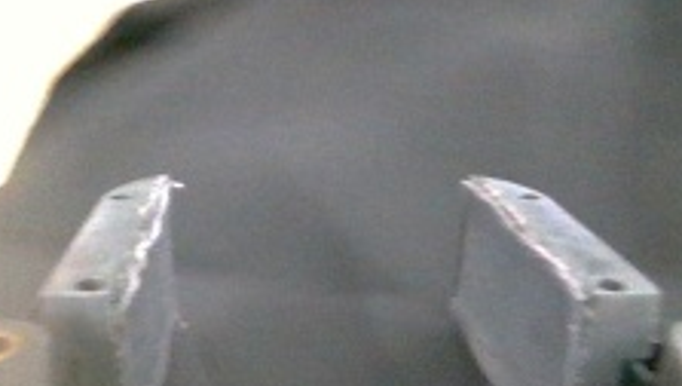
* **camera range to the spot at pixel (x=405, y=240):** 16.7 centimetres
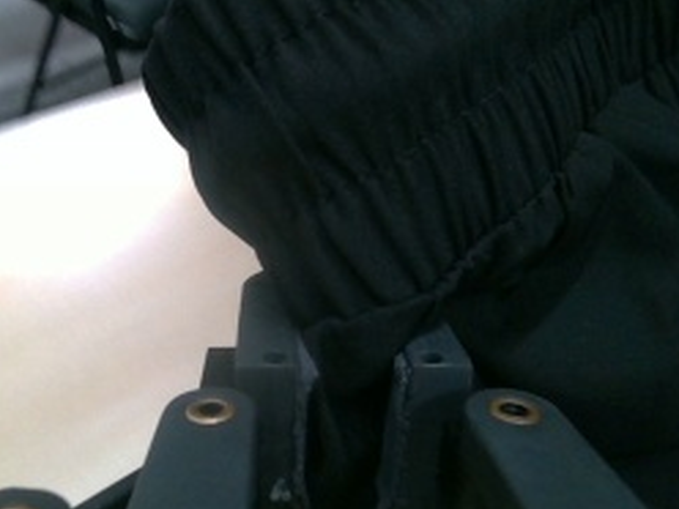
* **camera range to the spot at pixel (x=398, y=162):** 9.1 centimetres
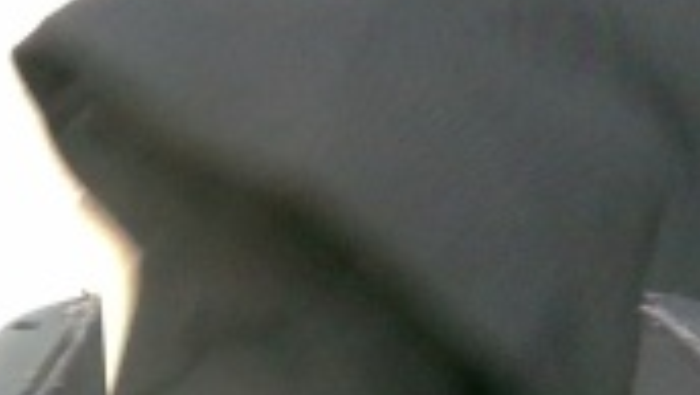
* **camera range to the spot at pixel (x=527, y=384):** 18.1 centimetres
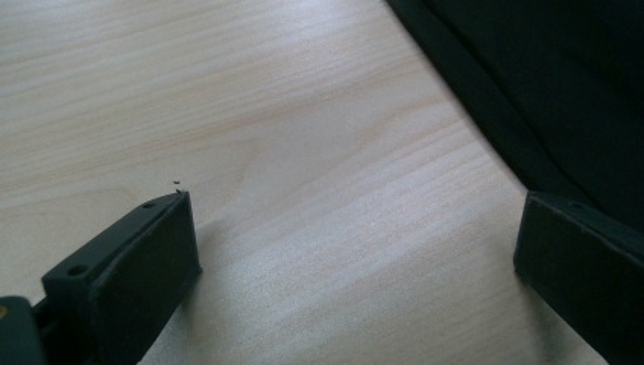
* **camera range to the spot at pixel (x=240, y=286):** 9.8 centimetres
